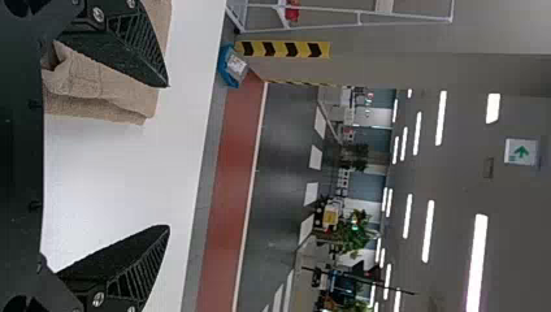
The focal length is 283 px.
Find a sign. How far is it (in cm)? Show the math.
Location: (522, 152)
Opposite edges: (520, 163), (521, 139)
Size in the image = sqrt((521 - 520)^2 + (163 - 139)^2) = 24 px
Physical size ≈ 22.9 cm
Distance = focal length * physical size / size in the image = 283 * 22.9 / 24 = 270.0 cm
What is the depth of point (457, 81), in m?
2.39
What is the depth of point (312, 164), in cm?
728.2
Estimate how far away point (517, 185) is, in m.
2.91
